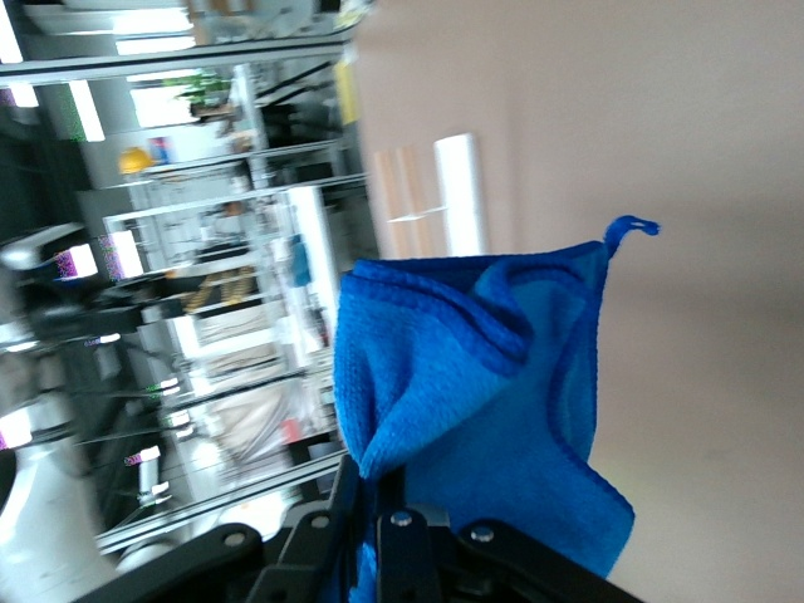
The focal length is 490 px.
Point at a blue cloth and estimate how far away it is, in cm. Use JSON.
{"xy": [467, 354], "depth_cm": 14.0}
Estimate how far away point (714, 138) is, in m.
0.414
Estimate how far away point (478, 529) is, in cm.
11.0
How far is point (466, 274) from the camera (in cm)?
15.9
